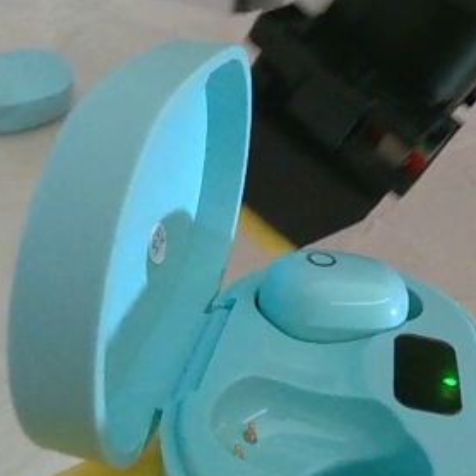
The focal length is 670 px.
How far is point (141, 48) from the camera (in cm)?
44.0
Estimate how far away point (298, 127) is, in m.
0.224
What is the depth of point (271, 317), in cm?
9.1
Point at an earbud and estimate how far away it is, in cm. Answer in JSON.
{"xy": [319, 297], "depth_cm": 8.9}
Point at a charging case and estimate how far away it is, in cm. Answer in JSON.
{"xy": [338, 471], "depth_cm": 7.4}
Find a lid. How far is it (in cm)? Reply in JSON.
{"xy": [76, 305], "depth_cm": 5.4}
